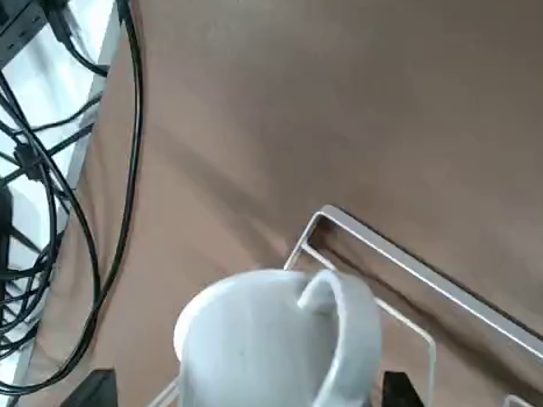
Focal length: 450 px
Need the farther of pixel (x=531, y=79) and pixel (x=104, y=251) from the camera. Return JSON. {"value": "pixel (x=104, y=251)"}
Depth check: which is nearer the camera, pixel (x=87, y=221) or pixel (x=318, y=12)? Return JSON. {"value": "pixel (x=318, y=12)"}
What's the camera depth reading for pixel (x=0, y=275) (millimeters)? Return JSON. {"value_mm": 410}
How far away from the viewer does pixel (x=224, y=247) sit (millimeters)? Return JSON. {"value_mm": 318}
In this picture, how far from the camera is pixel (x=70, y=191) (millimeters)? Return JSON. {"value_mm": 346}
How distant is pixel (x=104, y=251) from pixel (x=318, y=12) (millimeters)? Return JSON. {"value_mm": 255}
